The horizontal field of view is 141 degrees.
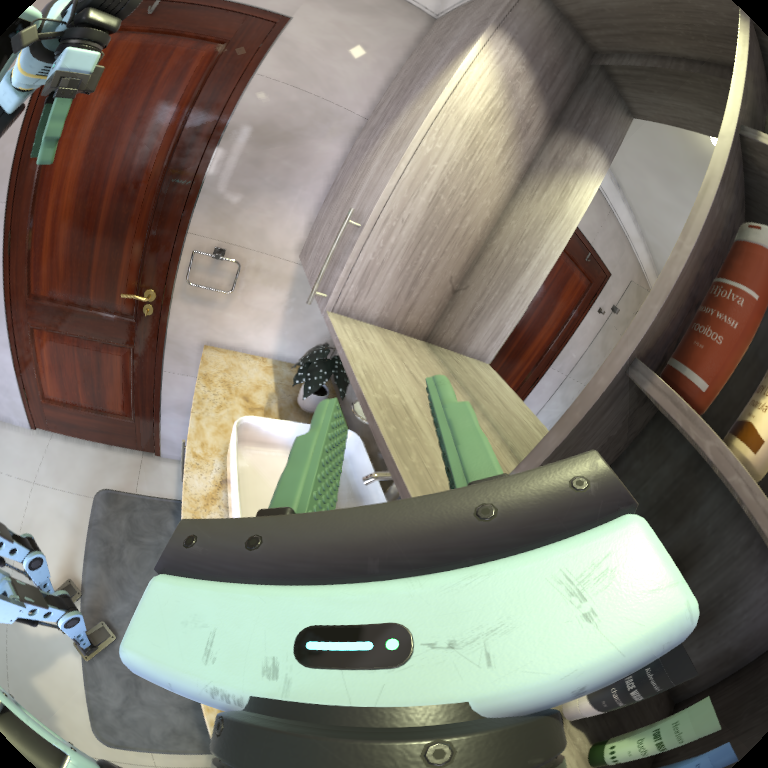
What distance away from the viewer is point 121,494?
108.2cm

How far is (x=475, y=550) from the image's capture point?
4.8cm

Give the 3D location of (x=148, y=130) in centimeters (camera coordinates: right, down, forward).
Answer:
(-76.6, -82.4, 56.2)

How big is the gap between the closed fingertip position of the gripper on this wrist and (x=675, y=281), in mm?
235

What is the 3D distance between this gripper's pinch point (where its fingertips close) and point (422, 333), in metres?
0.696

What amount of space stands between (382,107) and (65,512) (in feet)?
6.831

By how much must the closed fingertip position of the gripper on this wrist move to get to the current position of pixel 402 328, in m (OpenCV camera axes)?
(0.047, -0.153, 0.640)

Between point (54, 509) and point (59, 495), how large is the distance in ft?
0.274

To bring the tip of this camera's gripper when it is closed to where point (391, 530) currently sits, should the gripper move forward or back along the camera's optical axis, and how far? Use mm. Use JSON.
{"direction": "back", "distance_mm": 96}

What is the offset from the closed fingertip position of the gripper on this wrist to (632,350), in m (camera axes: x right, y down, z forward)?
(0.188, -0.036, 0.031)

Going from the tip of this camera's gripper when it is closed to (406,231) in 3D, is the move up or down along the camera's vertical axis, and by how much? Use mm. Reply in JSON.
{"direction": "up", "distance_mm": 344}

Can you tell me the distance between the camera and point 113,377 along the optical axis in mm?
1035

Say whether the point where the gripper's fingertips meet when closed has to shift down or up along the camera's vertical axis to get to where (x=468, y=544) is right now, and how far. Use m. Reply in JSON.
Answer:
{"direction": "down", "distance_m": 0.018}

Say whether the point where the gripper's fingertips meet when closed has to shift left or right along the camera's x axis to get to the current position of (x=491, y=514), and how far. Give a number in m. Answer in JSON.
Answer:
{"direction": "right", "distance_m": 0.020}

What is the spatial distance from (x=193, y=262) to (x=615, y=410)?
1.223 m

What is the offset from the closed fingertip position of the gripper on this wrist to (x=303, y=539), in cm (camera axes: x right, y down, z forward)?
(-1.8, 2.3, -9.3)

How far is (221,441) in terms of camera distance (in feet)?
2.705

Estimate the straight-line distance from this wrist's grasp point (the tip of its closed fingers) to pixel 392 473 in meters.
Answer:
0.252

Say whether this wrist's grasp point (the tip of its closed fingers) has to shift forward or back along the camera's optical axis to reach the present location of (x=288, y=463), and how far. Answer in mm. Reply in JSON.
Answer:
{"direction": "back", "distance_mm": 44}

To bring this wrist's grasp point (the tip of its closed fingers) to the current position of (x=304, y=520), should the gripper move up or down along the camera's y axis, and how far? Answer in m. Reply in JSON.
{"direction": "down", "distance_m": 0.020}
